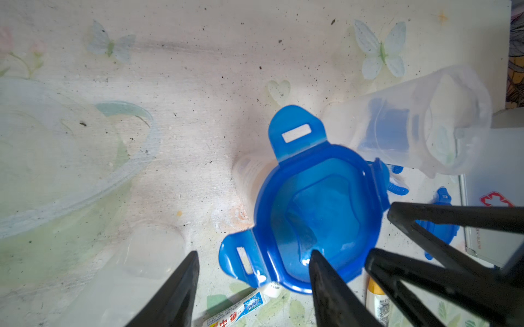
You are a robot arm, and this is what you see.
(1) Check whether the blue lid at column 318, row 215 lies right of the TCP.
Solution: Yes
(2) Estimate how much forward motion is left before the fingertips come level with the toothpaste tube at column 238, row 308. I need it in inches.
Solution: Roughly 2.7 in.
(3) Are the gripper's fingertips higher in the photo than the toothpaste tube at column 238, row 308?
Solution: Yes.
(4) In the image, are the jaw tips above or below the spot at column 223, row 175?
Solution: In the image, the jaw tips are below the spot at column 223, row 175.
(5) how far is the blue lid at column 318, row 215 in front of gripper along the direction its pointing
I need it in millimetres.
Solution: Roughly 22 mm ahead of the tips.
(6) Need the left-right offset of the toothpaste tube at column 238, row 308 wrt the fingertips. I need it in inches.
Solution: Roughly 0.9 in left.
